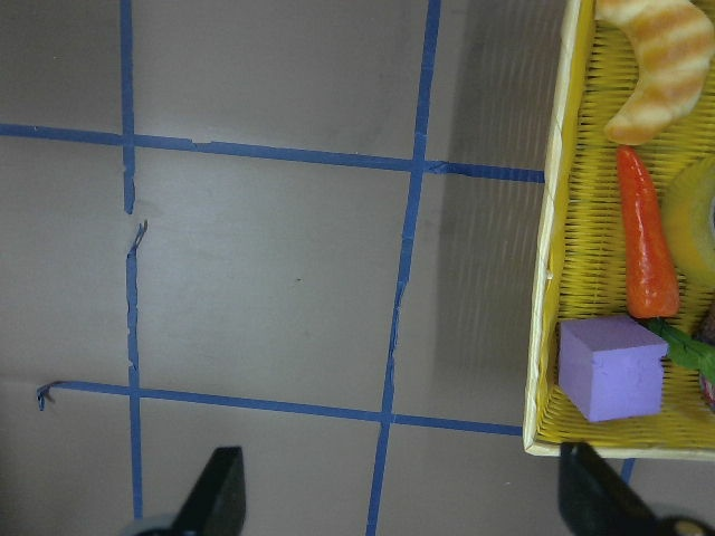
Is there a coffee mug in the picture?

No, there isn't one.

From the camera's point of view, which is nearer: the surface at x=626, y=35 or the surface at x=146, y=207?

surface at x=626, y=35

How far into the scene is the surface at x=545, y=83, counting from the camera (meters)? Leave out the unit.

0.409

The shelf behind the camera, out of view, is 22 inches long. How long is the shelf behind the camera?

The shelf is 22 inches long.

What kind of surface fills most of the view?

It is a flat grey surface marked with strips of blue tape.

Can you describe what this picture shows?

A gripper's dark fingers show at the bottom edge, above a grey surface with a blue tape grid, and at the right is a yellow basket holding a purple block and what look like toy foods.

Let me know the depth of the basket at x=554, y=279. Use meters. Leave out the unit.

0.407

